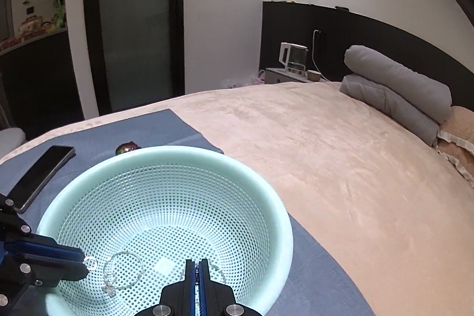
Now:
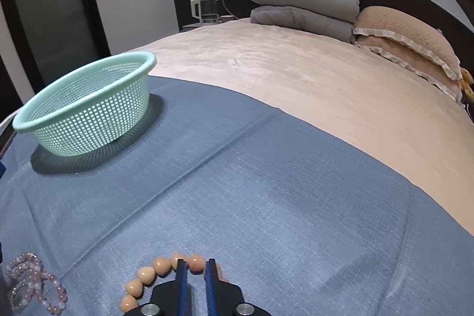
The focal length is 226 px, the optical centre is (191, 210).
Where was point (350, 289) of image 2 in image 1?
out of view
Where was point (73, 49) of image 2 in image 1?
[147, 55]
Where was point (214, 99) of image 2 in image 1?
[326, 290]
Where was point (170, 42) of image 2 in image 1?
[261, 98]
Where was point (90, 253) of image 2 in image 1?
out of view
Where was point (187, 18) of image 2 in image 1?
[272, 59]
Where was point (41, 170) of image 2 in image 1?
out of view
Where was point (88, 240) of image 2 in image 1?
out of view
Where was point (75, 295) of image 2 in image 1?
out of view
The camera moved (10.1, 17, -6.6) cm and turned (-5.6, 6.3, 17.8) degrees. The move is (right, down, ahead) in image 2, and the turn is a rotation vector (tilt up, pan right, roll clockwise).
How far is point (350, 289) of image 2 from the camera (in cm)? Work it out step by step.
Match in image 1: out of view, so can't triangulate
Estimated depth ≈ 11.9 cm
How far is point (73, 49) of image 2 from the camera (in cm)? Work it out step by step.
Match in image 1: (147, 55)
Lens distortion: too large to triangulate
Estimated depth ≈ 118.5 cm
